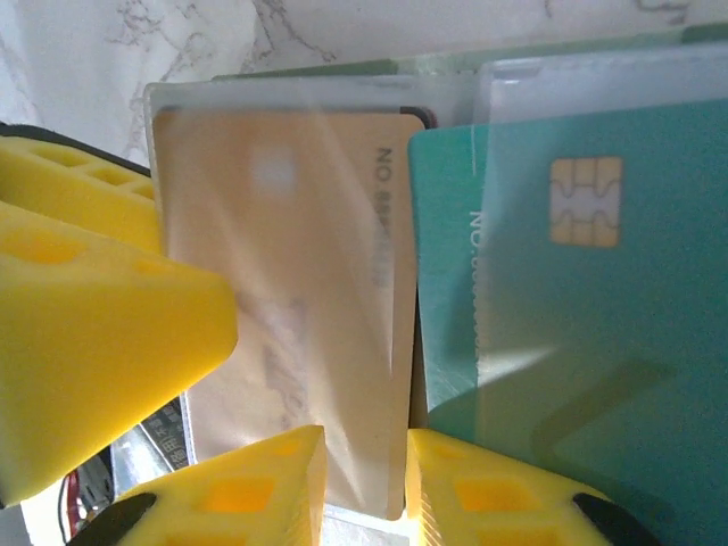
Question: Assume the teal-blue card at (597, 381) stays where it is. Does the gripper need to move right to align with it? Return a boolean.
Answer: True

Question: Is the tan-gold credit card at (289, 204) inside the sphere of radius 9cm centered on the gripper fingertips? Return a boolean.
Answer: True

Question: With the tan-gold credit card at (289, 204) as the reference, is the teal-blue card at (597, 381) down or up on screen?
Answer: down

